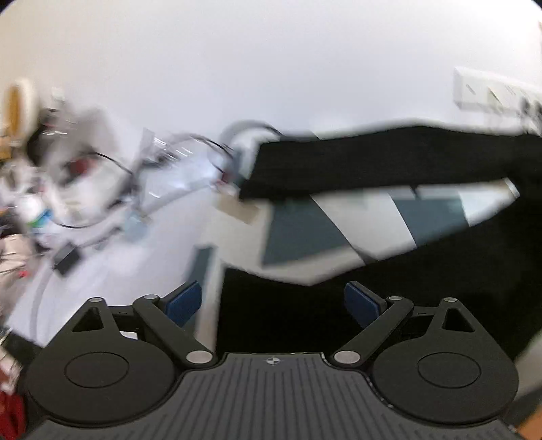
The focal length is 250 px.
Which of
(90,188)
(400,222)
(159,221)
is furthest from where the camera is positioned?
(90,188)

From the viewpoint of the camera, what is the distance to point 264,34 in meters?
0.418

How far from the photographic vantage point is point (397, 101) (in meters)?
0.484

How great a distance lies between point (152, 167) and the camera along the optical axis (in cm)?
54.5

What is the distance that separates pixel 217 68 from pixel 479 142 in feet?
1.877

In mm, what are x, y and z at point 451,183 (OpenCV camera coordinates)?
(268, -62, 310)

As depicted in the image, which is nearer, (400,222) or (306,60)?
(400,222)

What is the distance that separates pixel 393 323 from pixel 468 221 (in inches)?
11.11

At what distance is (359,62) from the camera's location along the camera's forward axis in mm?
439

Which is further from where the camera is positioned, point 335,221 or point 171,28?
point 171,28

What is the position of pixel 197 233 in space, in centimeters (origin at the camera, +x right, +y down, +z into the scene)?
(-10.3, 1.1, 34.2)

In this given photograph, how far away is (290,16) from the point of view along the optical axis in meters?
0.389

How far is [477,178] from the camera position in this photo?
29.8 centimetres

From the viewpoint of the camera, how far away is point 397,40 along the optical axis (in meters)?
0.391

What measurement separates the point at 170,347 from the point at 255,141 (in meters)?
0.508

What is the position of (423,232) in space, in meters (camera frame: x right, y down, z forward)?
(0.179, 0.009, 0.264)

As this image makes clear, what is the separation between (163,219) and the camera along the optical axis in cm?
38.3

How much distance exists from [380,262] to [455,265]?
85 mm

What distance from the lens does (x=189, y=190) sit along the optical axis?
0.441 meters

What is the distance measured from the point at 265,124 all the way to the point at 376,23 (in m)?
0.353

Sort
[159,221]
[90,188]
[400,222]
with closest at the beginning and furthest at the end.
[400,222] → [159,221] → [90,188]

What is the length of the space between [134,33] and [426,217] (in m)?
0.680

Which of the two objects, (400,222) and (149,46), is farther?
(149,46)
